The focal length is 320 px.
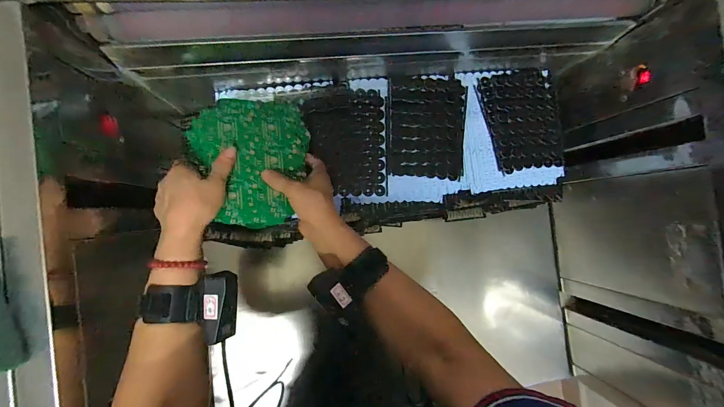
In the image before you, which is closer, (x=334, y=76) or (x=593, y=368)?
(x=334, y=76)

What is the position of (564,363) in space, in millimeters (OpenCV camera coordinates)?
(446, 353, 715)

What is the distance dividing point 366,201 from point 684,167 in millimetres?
427

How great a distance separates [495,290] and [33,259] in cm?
85.7

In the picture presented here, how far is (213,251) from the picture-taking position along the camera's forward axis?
0.856m

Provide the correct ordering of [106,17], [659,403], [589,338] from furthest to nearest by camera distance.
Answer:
[589,338] → [659,403] → [106,17]

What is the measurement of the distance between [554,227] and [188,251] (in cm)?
69.1

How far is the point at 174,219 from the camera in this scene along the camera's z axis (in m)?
0.353

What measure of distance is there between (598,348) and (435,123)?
0.546 metres

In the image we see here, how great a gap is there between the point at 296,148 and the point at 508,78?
0.379 meters

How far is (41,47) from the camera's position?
0.294 m

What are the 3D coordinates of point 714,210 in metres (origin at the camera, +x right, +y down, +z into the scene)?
(0.427, 0.009, 0.393)

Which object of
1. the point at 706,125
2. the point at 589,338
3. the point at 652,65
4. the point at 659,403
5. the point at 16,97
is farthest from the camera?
the point at 589,338

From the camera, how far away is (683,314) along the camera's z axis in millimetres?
462

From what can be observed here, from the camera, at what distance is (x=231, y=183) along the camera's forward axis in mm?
418

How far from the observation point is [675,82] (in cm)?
42.0

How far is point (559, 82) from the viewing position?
1.931 ft

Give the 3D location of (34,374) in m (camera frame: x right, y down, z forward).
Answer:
(-0.274, 0.143, 0.271)

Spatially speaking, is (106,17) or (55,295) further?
(106,17)

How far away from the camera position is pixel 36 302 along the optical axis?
0.274 meters

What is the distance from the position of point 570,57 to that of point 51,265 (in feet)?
2.456

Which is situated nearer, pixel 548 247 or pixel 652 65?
pixel 652 65

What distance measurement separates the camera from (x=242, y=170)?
42.5cm
